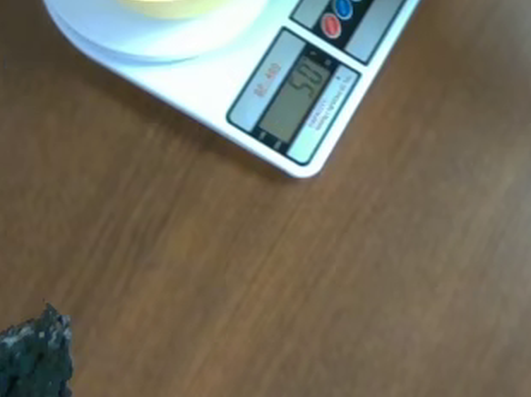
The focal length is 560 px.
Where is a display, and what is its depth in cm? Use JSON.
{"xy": [298, 91], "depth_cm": 33.0}
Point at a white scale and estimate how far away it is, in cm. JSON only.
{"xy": [264, 65], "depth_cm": 32.9}
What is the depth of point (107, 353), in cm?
31.0
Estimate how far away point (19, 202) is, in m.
0.325
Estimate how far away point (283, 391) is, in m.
0.312
